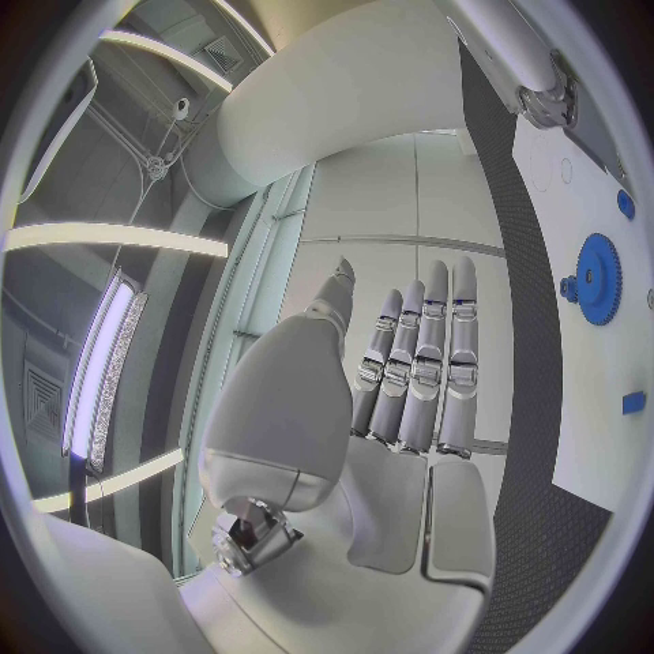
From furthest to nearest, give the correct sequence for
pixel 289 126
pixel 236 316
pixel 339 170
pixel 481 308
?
pixel 236 316 > pixel 339 170 > pixel 289 126 > pixel 481 308

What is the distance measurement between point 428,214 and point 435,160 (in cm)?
44.9

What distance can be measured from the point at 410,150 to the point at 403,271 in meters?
0.871

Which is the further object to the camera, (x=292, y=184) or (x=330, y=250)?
(x=292, y=184)

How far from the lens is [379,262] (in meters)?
1.029

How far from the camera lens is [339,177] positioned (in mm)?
1283

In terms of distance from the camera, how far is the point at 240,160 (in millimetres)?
1188

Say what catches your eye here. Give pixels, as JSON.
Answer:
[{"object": "gear", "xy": [596, 277]}]

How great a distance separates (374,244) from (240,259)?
1415mm

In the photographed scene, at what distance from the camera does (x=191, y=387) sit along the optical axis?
1422 millimetres

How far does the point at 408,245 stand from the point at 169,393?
2.301 metres

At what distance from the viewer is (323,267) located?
3.871 ft

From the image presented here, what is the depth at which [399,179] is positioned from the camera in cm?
107.2

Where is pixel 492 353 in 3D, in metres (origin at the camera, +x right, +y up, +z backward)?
(0.818, -0.099, -0.713)

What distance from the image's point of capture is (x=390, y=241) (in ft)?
3.354

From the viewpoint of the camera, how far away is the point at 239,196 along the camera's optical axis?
160.1cm

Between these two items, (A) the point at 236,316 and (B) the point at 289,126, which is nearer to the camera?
(B) the point at 289,126

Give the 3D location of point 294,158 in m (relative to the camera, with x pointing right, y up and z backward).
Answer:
(-0.279, 1.094, -1.234)
